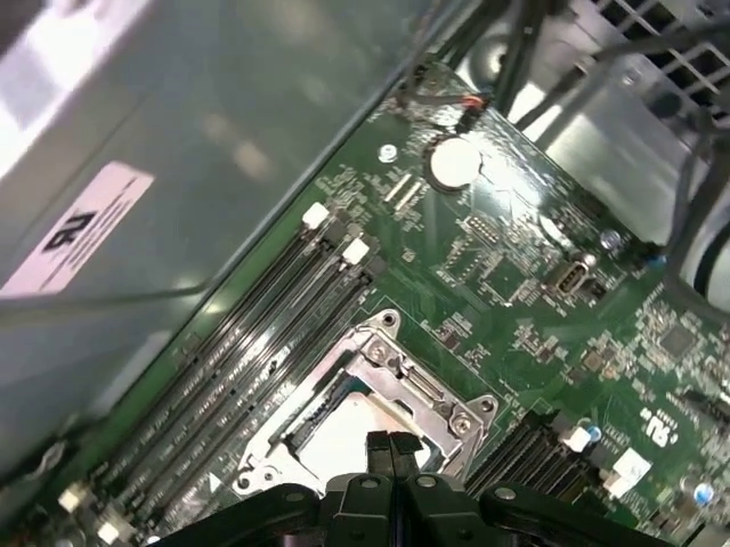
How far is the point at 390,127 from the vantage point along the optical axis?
0.19m

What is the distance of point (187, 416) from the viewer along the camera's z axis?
19.0 cm

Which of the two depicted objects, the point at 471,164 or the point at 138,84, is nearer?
the point at 138,84

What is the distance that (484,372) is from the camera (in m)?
0.19

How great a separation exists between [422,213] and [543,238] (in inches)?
2.06

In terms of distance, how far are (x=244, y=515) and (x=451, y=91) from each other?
0.558 feet

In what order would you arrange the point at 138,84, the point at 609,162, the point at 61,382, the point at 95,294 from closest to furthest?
the point at 138,84
the point at 95,294
the point at 61,382
the point at 609,162

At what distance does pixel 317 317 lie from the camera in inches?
7.45

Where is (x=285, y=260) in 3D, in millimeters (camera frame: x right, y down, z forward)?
(-32, -8, 187)

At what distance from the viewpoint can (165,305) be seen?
0.16 m

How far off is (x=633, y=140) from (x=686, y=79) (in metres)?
0.03

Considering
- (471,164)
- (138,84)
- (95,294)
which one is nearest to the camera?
(138,84)

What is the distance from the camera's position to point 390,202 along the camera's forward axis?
190 mm

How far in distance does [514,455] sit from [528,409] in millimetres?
20

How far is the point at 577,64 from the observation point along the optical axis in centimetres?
19.9

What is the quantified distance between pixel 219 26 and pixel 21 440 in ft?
0.47

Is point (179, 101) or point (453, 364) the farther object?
point (453, 364)

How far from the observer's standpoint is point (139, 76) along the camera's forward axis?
6.5 centimetres

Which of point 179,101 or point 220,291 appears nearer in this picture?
point 179,101

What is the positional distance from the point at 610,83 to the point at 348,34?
0.478 feet

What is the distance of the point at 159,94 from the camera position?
0.07 metres

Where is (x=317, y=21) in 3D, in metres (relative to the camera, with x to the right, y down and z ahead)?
(-0.010, -0.056, 0.098)

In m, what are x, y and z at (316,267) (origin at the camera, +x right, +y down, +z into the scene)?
(-0.019, -0.005, 0.187)
